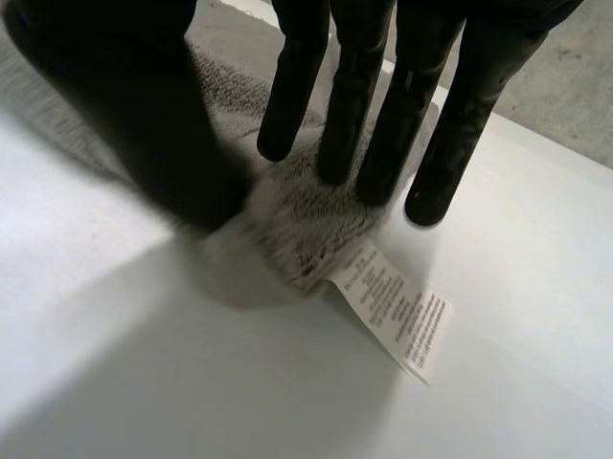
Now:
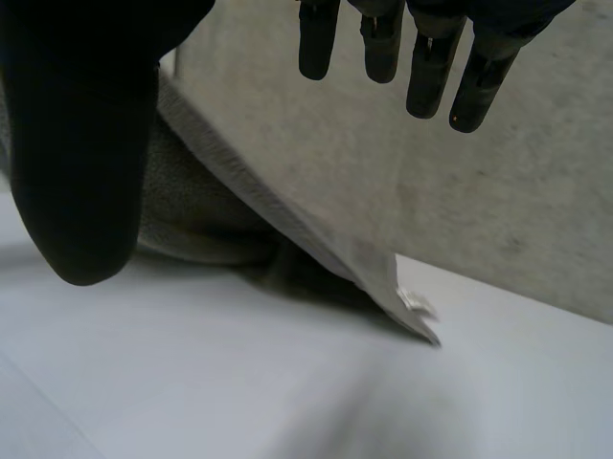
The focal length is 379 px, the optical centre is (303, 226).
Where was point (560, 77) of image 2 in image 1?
out of view
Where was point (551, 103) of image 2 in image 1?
out of view
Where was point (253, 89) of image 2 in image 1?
out of view
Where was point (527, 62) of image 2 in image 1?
out of view
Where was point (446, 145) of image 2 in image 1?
out of view
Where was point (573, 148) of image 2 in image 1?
out of view
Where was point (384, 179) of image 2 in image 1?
out of view
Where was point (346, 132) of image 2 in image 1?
out of view
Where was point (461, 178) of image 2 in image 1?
out of view
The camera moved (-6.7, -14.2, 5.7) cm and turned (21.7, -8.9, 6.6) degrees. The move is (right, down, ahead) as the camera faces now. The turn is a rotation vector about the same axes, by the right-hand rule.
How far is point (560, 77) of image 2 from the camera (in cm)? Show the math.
Same point in image 1: out of view, so can't triangulate
Estimated depth ≈ 50.9 cm
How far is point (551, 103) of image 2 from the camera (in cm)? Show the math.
Same point in image 1: out of view, so can't triangulate
Estimated depth ≈ 51.9 cm
